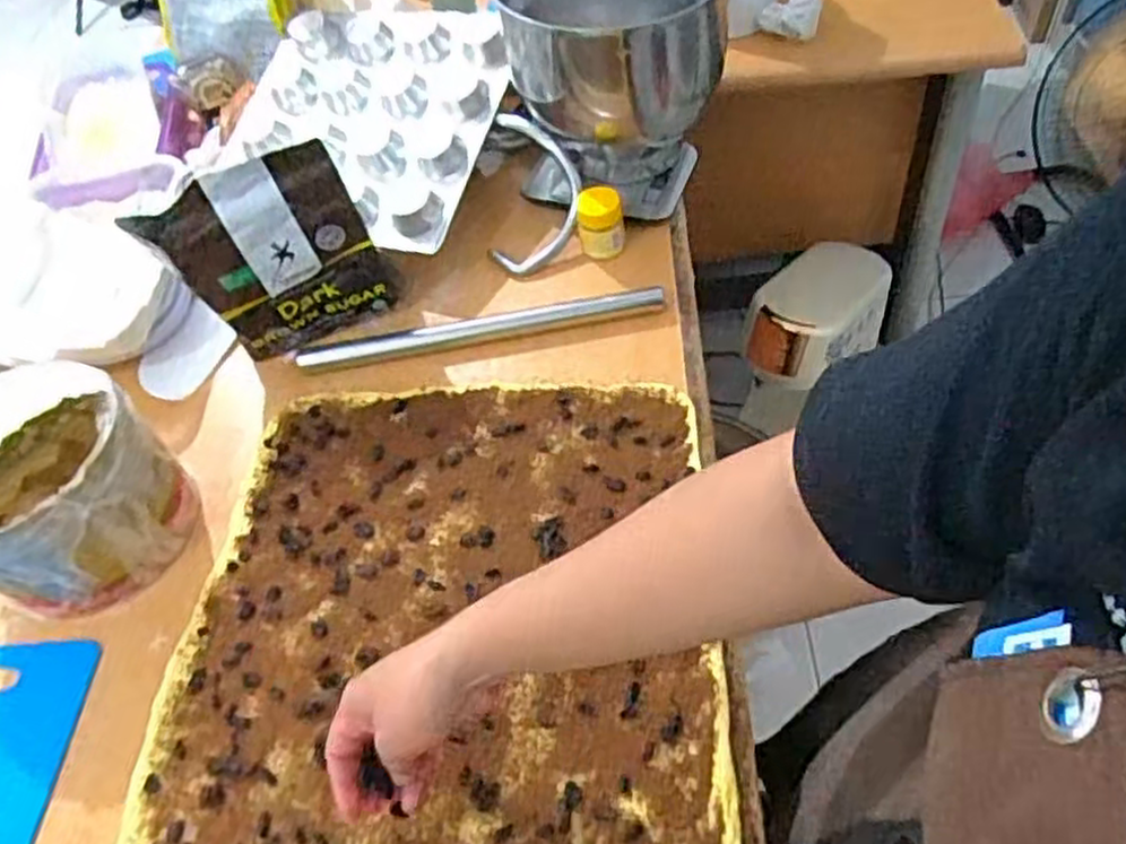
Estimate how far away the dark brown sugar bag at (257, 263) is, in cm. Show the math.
Edge pixels: (130, 234), (320, 140)
Actual size ~ 18.9 cm
Size in pixels = sqrt((320 - 130)**2 + (234 - 140)**2) = 212 px
Focal length ~ 850 px
Distance from the camera = focal length * actual size / size in pixels = 850 * 18.9 / 212 = 75.8 cm
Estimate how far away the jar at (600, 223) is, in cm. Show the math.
Edge pixels: (597, 185), (603, 260)
Actual size ~ 7.6 cm
Size in pixels = sqrt((603 - 597)**2 + (260 - 185)**2) = 75 px
Distance from the camera = focal length * actual size / size in pixels = 850 * 7.6 / 75 = 86.1 cm
